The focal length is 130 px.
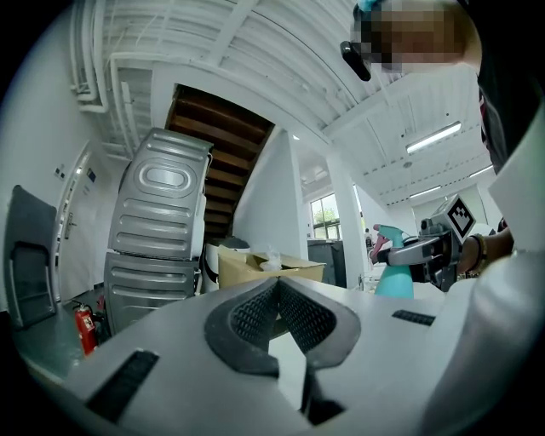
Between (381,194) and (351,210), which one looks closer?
(351,210)

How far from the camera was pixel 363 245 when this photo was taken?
142.5 centimetres

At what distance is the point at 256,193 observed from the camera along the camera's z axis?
75.87 inches

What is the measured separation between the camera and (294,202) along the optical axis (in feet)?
3.986

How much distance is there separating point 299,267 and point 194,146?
3.488 feet

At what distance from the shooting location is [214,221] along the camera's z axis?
87.95 inches

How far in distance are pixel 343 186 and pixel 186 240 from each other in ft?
6.258

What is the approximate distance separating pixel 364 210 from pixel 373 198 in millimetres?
2111

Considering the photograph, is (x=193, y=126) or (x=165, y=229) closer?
(x=165, y=229)

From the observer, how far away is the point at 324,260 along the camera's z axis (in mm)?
1401

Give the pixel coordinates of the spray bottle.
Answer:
(392, 278)

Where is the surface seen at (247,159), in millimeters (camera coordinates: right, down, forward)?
(-405, -847, 1830)

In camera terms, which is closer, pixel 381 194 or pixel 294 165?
pixel 294 165

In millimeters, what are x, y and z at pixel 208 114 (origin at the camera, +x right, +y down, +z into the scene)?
(-770, -1182, 1174)

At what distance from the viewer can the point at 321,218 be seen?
479.6 cm

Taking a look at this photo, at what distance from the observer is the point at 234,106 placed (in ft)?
4.266

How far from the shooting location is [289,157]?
1393 mm

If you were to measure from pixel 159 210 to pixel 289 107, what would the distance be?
5.667 ft
